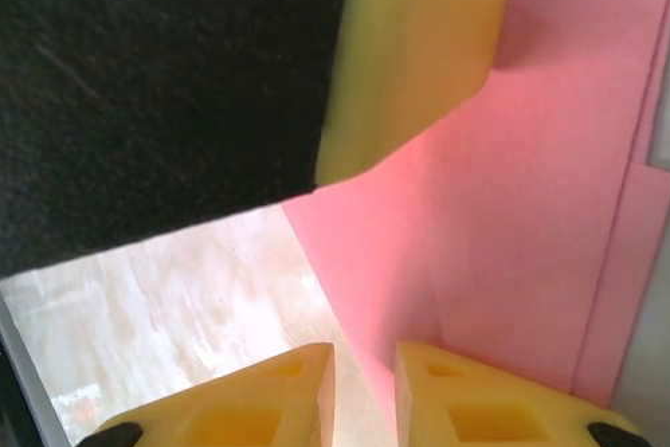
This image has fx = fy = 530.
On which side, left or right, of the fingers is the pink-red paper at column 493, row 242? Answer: Easy: right.
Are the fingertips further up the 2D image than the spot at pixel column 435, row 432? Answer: Yes.
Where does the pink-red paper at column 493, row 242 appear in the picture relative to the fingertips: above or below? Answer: In the picture, the pink-red paper at column 493, row 242 is above the fingertips.
